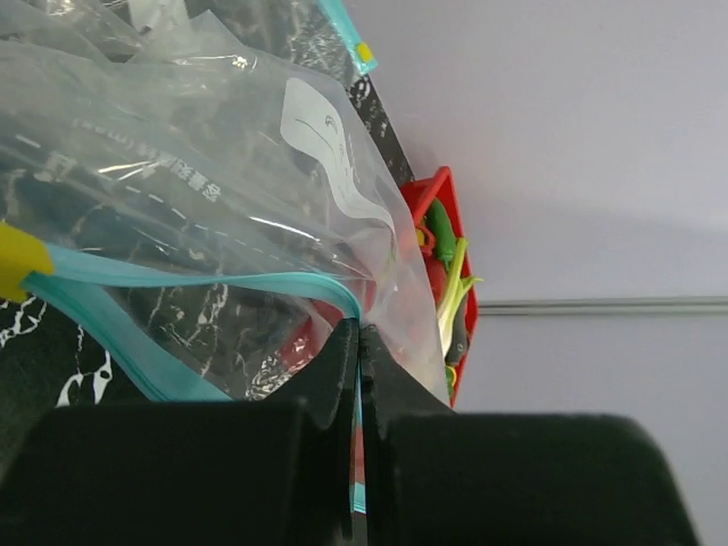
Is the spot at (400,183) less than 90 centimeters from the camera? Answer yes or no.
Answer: Yes
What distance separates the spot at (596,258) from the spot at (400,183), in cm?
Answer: 41.5 centimeters
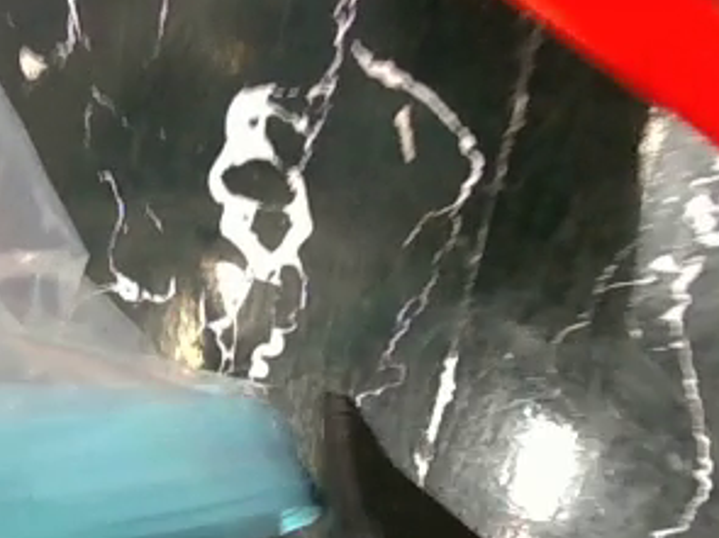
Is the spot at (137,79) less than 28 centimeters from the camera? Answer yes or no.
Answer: Yes
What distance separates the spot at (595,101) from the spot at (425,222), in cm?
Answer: 4.4 centimeters
